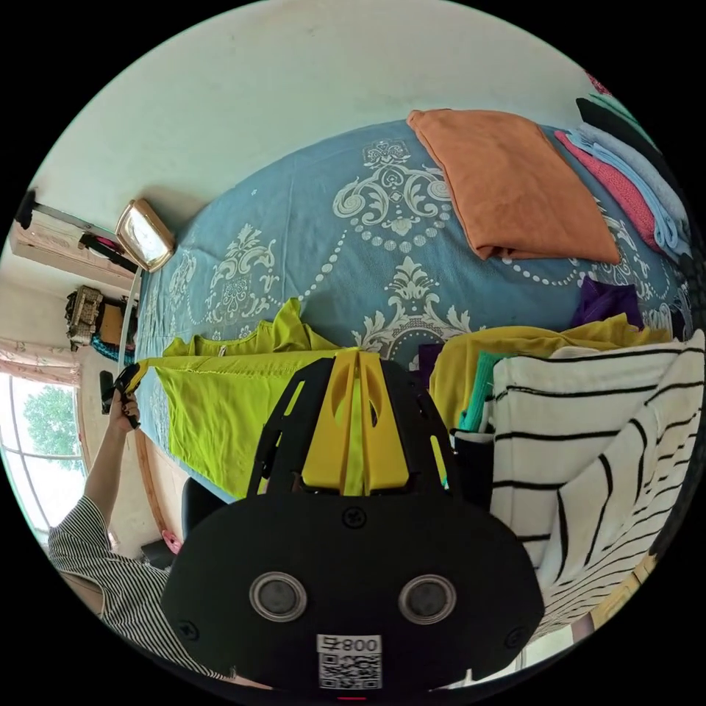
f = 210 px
By what amount is pixel <229, 302> deeper than pixel <398, 288>?
A. 3.6 inches B. 6.6 inches C. 2.0 inches D. 1.1 inches
Answer: B
the camera and pixel <406, 198> less than 7.1 inches apart?
A. No B. Yes
Answer: A
Give an estimate of the distance between pixel <440, 198> and pixel <398, 288>.
A. 5.3 inches B. 8.7 inches
Answer: B
From where this photo was taken, how far away is pixel <367, 196>?
A. 9.3 inches B. 14.6 inches
Answer: B
distance from camera to pixel <402, 177>?
A. 6.9 inches B. 13.6 inches
Answer: B
